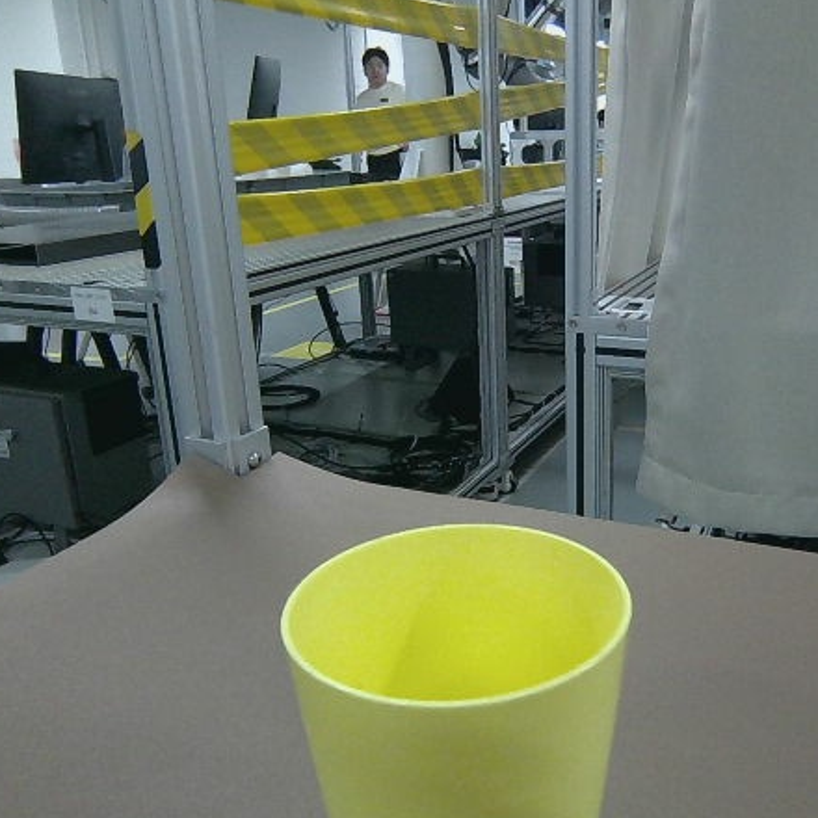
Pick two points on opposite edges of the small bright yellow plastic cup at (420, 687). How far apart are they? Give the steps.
Physical span ~ 6.6 cm
Edges: (296, 687), (618, 687)
Span in the image = 618 - 296 = 322 px
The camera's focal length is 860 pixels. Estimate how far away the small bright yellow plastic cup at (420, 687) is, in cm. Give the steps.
Distance = focal length * physical span / span in the image = 860 * 6.6 / 322 = 17.6 cm
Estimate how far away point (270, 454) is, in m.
0.493
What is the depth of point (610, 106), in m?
1.106
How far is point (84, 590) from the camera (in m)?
0.385
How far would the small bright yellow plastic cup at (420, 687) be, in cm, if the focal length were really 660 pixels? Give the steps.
Distance = focal length * physical span / span in the image = 660 * 6.6 / 322 = 13.5 cm
